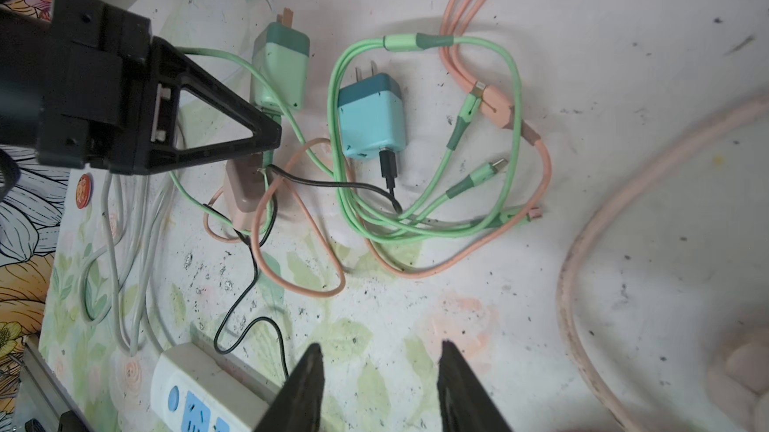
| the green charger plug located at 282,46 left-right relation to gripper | left |
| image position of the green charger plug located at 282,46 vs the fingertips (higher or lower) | higher |
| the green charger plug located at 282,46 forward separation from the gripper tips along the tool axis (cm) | 14.8 |
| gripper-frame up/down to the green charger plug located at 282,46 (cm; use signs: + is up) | +8.0 |
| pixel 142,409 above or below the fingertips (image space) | below |
